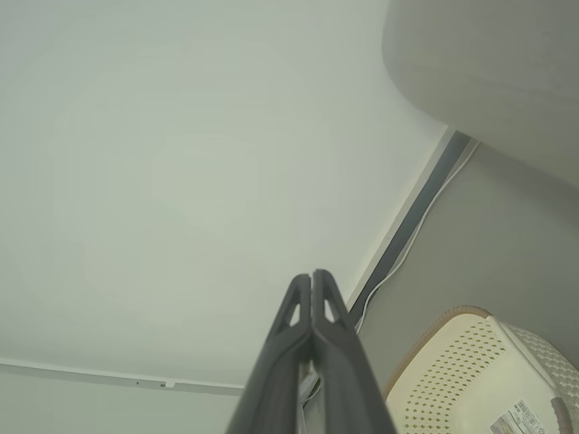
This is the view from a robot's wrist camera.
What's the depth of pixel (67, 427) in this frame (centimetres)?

79.6

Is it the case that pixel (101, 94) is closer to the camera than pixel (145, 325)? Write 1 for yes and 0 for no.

1

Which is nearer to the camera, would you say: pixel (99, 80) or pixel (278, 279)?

pixel (99, 80)

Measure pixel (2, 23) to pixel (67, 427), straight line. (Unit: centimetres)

87.9

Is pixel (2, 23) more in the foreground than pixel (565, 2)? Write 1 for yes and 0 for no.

0

